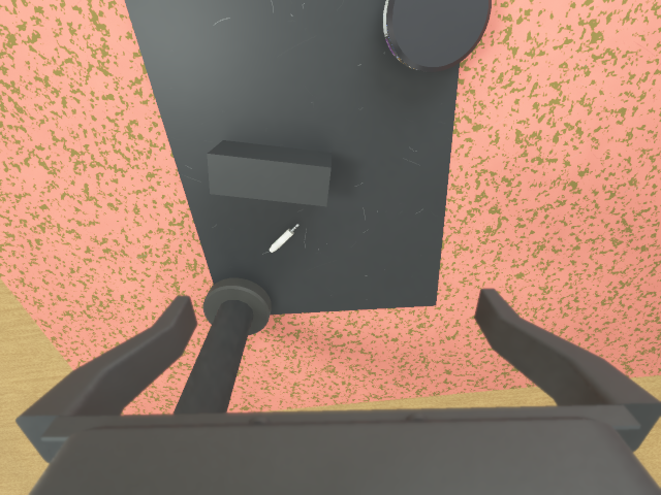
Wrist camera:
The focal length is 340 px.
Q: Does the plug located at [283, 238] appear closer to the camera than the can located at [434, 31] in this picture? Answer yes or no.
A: no
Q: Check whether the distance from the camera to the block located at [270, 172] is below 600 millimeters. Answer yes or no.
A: yes
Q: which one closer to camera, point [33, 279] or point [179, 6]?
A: point [179, 6]
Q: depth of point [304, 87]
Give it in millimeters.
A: approximately 338 millimeters
